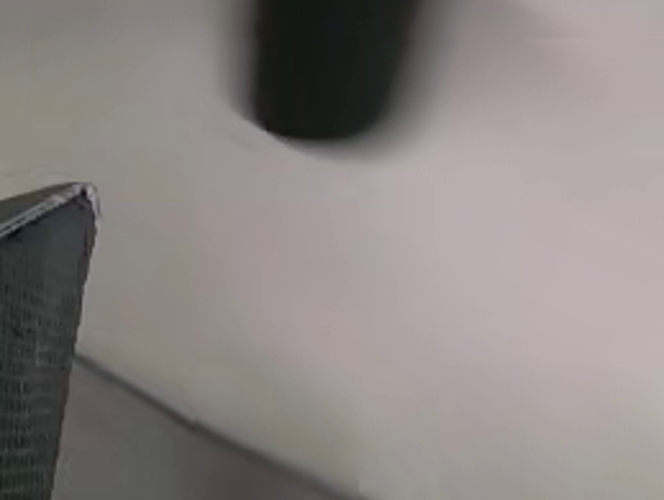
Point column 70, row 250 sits 9.9 centimeters from the camera.
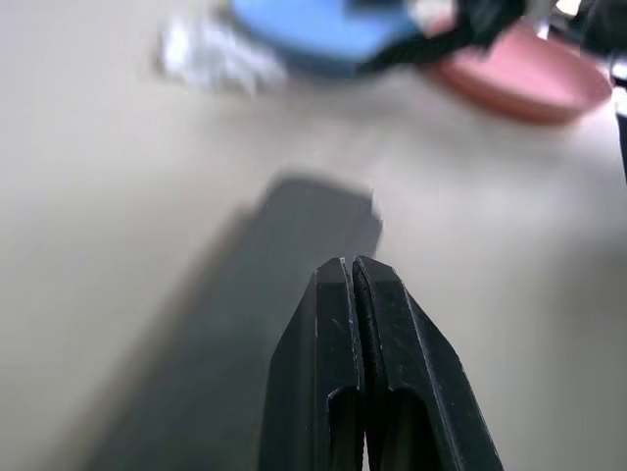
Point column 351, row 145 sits 27.1 centimeters from the camera.
